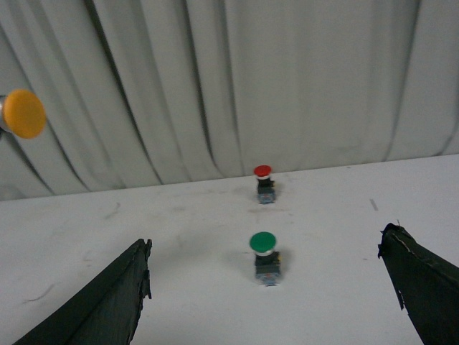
- If two balls were rolled at equal speed straight from the camera, one to the yellow cap @ (24, 116) and one to the green button @ (262, 241), which object would be hit later, the green button @ (262, 241) or the yellow cap @ (24, 116)? Answer in JSON.
- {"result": "the green button"}
- Looking from the camera, should the label 'the green button @ (262, 241) is on the left of the yellow cap @ (24, 116)' be rejected? Answer in JSON.
- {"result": "yes"}
- Lowering the maximum range of a depth filter until one of the green button @ (262, 241) or the yellow cap @ (24, 116) is dropped, which goes first? Answer in JSON.
- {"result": "the green button"}
- In this frame rotated by 180 degrees, is the green button @ (262, 241) to the left or right of the yellow cap @ (24, 116)? Answer in JSON.
- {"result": "left"}
